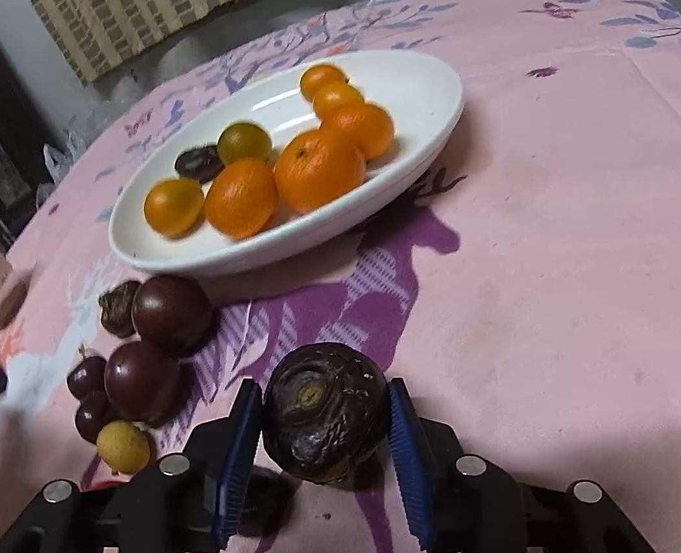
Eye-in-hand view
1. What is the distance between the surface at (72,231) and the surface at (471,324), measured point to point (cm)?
43 centimeters
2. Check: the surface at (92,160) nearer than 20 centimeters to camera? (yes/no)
No
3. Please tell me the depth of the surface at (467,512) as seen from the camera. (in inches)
About 3 inches.
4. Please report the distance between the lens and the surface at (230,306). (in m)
Somewhere near 0.20 meters.
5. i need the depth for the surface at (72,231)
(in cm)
The surface at (72,231) sits about 38 centimeters away.
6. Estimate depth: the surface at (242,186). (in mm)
193 millimeters, roughly.
